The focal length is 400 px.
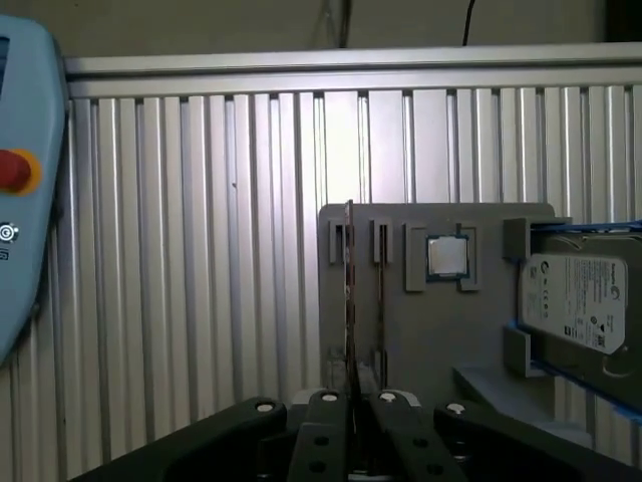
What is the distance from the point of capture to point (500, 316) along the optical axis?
1.120 feet

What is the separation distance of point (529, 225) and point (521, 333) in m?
0.086

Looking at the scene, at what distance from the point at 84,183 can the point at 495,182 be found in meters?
0.362

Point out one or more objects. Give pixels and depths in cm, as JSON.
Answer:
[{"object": "grey plastic parts tray", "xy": [431, 332], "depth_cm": 34.1}]

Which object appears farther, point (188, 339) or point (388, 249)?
point (188, 339)

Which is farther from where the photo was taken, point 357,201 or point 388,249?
point 357,201

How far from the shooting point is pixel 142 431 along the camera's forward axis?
34.8cm

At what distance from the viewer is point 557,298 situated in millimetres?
283

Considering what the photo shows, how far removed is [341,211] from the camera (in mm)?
341

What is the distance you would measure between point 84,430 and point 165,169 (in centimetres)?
24.4

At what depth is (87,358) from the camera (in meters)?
0.348

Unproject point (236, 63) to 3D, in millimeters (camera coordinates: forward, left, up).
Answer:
(340, 74, 157)

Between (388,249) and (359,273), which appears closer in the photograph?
(388,249)

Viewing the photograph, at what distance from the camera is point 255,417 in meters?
0.099

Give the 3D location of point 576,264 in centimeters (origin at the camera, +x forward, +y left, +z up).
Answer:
(26.2, -17.0, -1.3)

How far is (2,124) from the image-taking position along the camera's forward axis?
1.031ft

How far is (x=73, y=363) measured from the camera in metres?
0.348

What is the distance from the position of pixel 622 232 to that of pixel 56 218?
42.6cm
